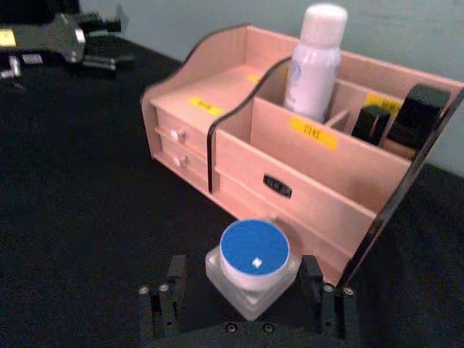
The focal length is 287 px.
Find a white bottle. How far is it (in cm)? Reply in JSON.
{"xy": [315, 61], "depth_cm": 25.1}
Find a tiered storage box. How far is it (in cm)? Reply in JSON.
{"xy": [239, 181], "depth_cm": 28.8}
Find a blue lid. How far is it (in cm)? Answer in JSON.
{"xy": [254, 246], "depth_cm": 21.8}
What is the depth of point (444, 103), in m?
0.21
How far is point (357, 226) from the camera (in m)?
0.21
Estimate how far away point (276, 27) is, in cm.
46.7
